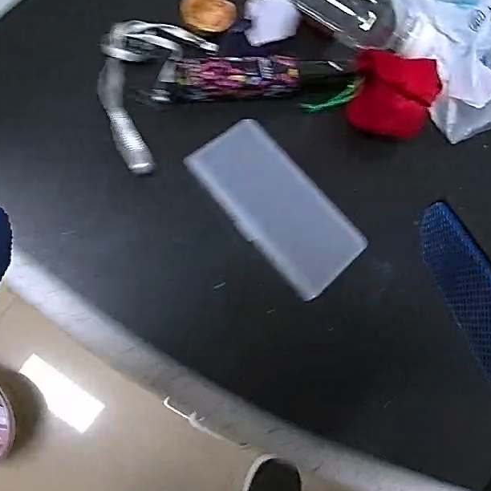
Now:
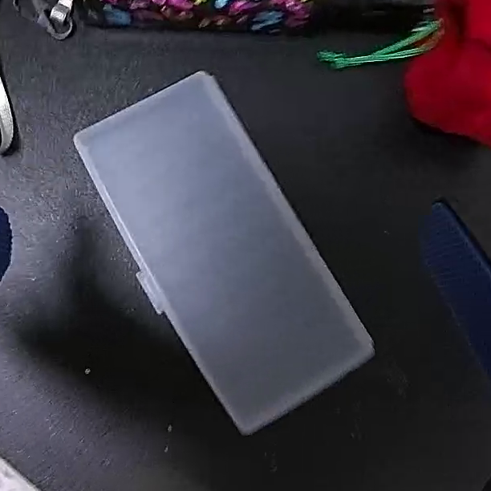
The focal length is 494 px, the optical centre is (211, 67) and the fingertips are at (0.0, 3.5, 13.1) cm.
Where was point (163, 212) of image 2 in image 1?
[245, 189]
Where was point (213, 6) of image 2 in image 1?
[248, 84]
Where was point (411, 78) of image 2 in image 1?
[354, 108]
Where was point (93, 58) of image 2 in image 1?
[183, 119]
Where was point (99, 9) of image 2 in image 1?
[185, 92]
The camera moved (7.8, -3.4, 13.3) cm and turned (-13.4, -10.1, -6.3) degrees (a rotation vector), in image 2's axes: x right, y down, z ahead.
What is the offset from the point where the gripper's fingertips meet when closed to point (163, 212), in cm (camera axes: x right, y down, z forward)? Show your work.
Same point in image 1: (245, 189)
Lens distortion: small
With the camera's turn undone = (245, 189) rotated by (13.4, 10.1, 6.3) degrees = (325, 80)
Parallax in x = 325 - 163 = 162 px
Pixels from centre = 325 - 211 = 114 px
Depth = (focal length × move right - pixels from centre × move ahead) / parallax = (494 × 7.8 - 114 × 13.3) / 162 = (3853.2 - 1516.2) / 162 = 2337 / 162 = 14.4 cm
Right of the camera ≈ -1.4 cm
Down from the camera ≈ 4.4 cm
Offset = (right, down, depth) - fingertips = (-1.4, 4.4, 14.4) - (0.0, 3.5, 13.1) = (-1.4, 0.9, 1.3) cm
If I closed now, would that point be between the fingertips? maybe
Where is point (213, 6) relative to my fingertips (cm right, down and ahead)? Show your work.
Same point in image 1: (248, 84)
Lens distortion: small
With the camera's turn undone = (248, 84) rotated by (13.4, 10.1, 6.3) degrees = (344, -25)
Parallax in x = 344 - 213 = 131 px
Pixels from centre = 344 - 211 = 133 px
Depth = (focal length × move right - pixels from centre × move ahead) / parallax = (494 × 7.8 - 133 × 13.3) / 131 = (3853.2 - 1768.9) / 131 = 2084.3 / 131 = 15.9 cm
Right of the camera = (x - centre x) × depth / focal length = (213 - 211) × 15.9 / 494 = 0.1 cm
Down from the camera = (y - centre y) × depth / focal length = (6 - 67) × 15.9 / 494 = -2.0 cm
Offset = (right, down, depth) - fingertips = (0.1, -2.0, 15.9) - (0.0, 3.5, 13.1) = (0.1, -5.5, 2.8) cm
If I closed now, would that point be between the fingertips? no
